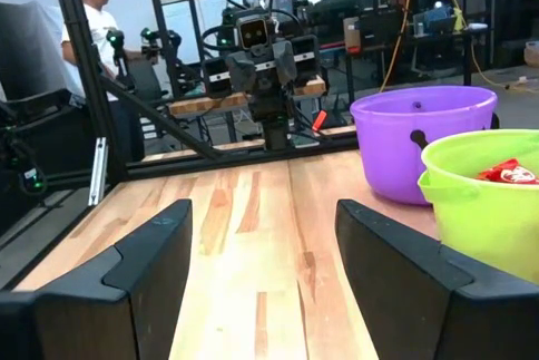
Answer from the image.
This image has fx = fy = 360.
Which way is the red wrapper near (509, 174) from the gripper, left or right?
right

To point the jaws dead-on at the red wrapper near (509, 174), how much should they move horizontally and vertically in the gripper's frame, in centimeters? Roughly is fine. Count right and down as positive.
24, 8

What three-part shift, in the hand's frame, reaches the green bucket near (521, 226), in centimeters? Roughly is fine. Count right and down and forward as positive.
21, 9, 14

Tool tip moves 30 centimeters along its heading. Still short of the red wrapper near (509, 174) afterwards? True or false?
false

